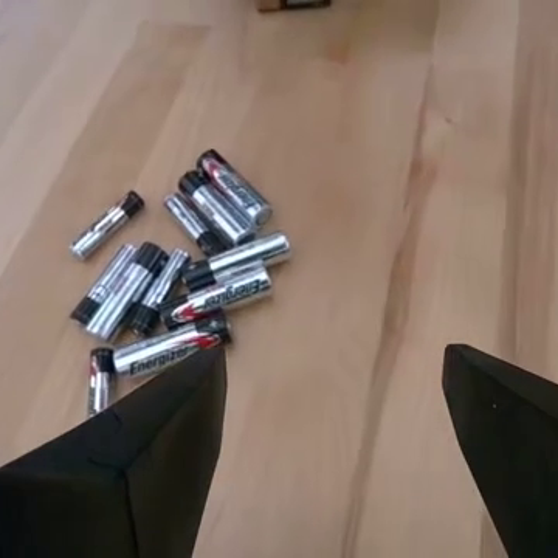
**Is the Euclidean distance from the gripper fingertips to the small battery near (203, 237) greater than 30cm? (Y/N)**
N

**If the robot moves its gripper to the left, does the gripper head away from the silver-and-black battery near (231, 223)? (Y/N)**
N

